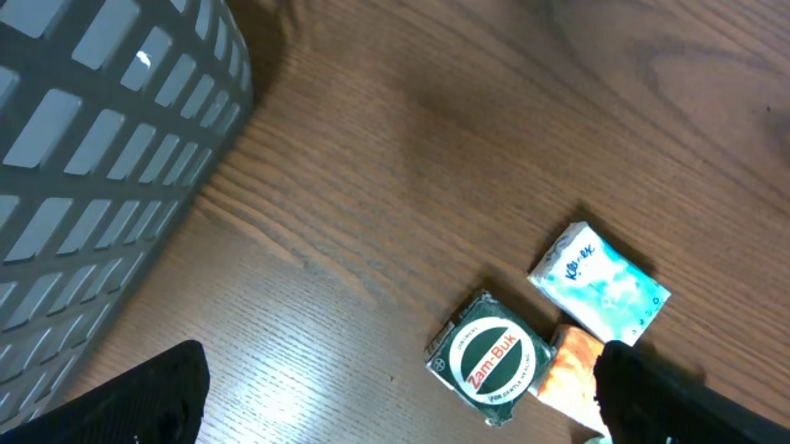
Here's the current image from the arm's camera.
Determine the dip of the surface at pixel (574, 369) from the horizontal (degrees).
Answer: 9
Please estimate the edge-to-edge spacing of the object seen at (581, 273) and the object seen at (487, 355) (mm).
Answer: 23
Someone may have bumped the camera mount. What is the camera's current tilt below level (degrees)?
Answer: 89
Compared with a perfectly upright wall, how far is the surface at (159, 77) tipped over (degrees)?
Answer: 6
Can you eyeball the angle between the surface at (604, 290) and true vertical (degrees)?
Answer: 86
